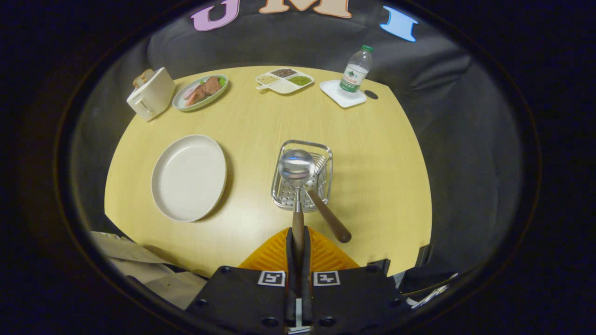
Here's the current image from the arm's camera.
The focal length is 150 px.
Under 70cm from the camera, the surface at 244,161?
Yes
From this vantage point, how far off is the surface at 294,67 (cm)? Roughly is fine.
Around 49cm
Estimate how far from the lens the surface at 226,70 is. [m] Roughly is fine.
Around 0.47m
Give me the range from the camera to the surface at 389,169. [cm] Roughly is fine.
Around 34cm
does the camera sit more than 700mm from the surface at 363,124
No
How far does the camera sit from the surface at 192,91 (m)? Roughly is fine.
Around 0.36m
